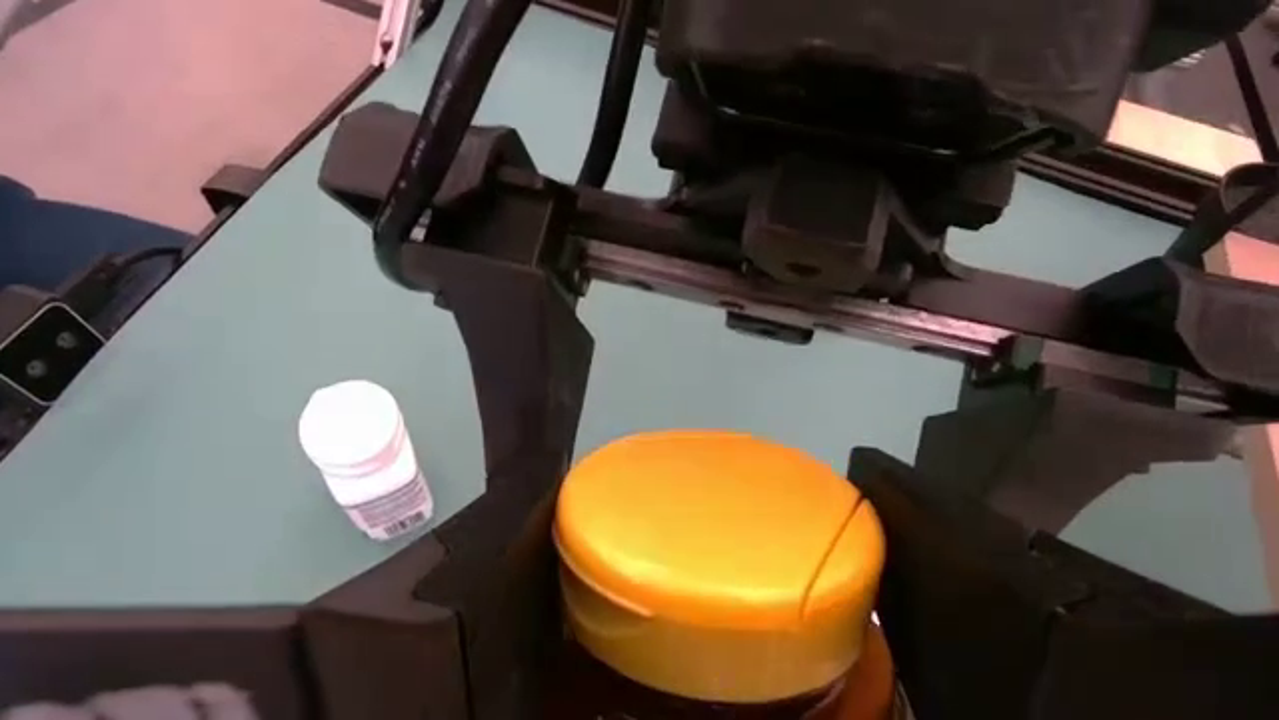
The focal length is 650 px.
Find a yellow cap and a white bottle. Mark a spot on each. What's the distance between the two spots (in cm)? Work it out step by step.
Yellow cap: pixel (722, 537), depth ≈ 8.9 cm
White bottle: pixel (352, 433), depth ≈ 26.4 cm
Offset in the image plane ≈ 13.0 cm
Depth offset = 26.4 - 8.9 = 17.5 cm
Total distance = √(offset in the image plane² + depth offset²) = √(13.0² + 17.5²) = 21.8 cm
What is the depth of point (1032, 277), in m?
0.474
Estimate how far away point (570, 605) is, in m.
0.089
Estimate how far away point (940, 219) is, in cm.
11.9
